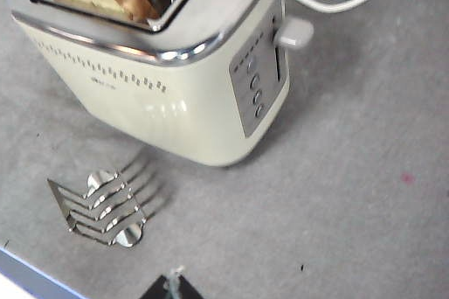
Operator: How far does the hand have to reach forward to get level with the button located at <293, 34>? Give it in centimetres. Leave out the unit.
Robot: 23.2
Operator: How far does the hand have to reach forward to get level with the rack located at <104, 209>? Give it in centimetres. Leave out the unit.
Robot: 31.9
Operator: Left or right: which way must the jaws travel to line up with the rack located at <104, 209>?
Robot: left
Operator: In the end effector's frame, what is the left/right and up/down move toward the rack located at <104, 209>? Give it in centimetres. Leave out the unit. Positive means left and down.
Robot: [8.4, 9.8]
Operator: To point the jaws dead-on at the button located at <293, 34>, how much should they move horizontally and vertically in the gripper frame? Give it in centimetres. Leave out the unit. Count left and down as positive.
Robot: [-9.5, -8.7]
